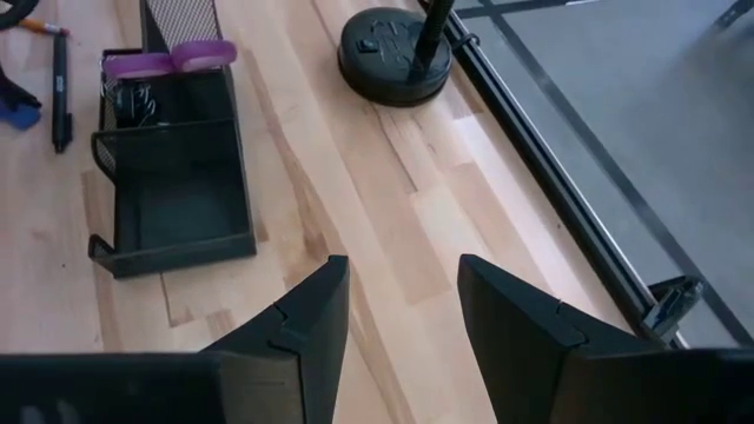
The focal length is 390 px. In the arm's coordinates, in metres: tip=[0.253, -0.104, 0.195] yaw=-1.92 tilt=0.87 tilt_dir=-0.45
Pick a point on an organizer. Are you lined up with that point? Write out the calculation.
Organizer: at (169, 160)
Where the gripper would land, going straight down: (356, 366)
Offset right in the picture ≈ -0.167 m
Offset up in the picture ≈ 0.157 m
Picture right, in the arm's axes = (cos(yaw), sin(yaw)) = (cos(-1.92), sin(-1.92)) = (-0.342, -0.940)
Picture up, in the arm's axes = (-sin(yaw), cos(yaw)) = (0.940, -0.342)
Move = offset right × picture right + offset up × picture up = -0.167 × (-0.342, -0.940) + 0.157 × (0.940, -0.342) = (0.205, 0.103) m
New position = tip + move = (0.253, -0.104) + (0.205, 0.103) = (0.458, -0.001) m
Length of the move = √(0.205² + 0.103²) = 0.229 m
Lined up (within 0.02 m)? 0.229 ≥ 0.02, so no
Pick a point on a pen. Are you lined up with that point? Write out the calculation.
Pen: at (61, 117)
Where the gripper would land, going straight down: (356, 366)
Offset right in the picture ≈ -0.267 m
Offset up in the picture ≈ 0.195 m
Picture right, in the arm's axes = (cos(yaw), sin(yaw)) = (cos(-1.92), sin(-1.92)) = (-0.342, -0.940)
Picture up, in the arm's axes = (-sin(yaw), cos(yaw)) = (0.940, -0.342)
Move = offset right × picture right + offset up × picture up = -0.267 × (-0.342, -0.940) + 0.195 × (0.940, -0.342) = (0.275, 0.184) m
New position = tip + move = (0.253, -0.104) + (0.275, 0.184) = (0.528, 0.080) m
Length of the move = √(0.275² + 0.184²) = 0.331 m
Lined up (within 0.02 m)? 0.331 ≥ 0.02, so no
